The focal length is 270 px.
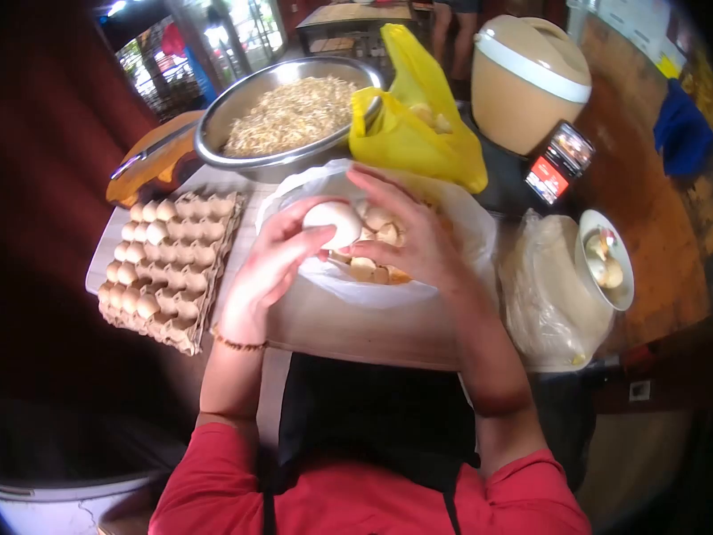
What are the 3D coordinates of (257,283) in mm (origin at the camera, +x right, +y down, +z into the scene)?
(-93, 15, 246)

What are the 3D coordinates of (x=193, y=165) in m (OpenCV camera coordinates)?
(-0.401, -0.255, 0.557)

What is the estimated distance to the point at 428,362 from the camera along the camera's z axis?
330 mm

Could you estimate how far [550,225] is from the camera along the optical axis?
320mm

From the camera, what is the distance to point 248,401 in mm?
292

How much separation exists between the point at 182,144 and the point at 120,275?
0.371m

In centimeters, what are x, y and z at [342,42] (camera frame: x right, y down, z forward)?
(-8.2, -165.7, 150.4)

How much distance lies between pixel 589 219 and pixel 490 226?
0.159 meters

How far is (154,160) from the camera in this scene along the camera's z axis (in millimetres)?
523

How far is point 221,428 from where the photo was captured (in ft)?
0.794

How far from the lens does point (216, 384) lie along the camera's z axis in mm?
279

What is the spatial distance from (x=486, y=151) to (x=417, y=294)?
0.342 metres

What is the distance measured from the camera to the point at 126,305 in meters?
0.361

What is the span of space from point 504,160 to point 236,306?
21.15 inches

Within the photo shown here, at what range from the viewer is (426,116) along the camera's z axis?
450mm

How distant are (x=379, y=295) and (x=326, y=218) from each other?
5.59 inches

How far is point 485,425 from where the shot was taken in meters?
0.284

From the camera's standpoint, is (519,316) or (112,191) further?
(112,191)

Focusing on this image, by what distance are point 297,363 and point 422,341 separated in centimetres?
34.7
